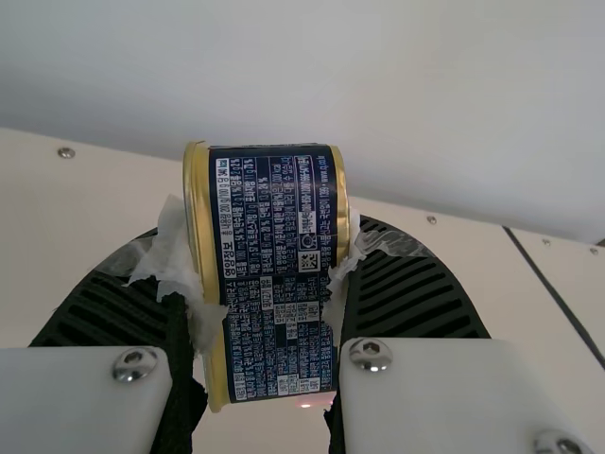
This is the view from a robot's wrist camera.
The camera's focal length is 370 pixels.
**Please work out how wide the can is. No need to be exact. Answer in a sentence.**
My estimate is 40 millimetres.

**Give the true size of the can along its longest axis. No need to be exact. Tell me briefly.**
Around 79 millimetres long.

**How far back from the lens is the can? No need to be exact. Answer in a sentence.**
The camera is 105 millimetres from the can.

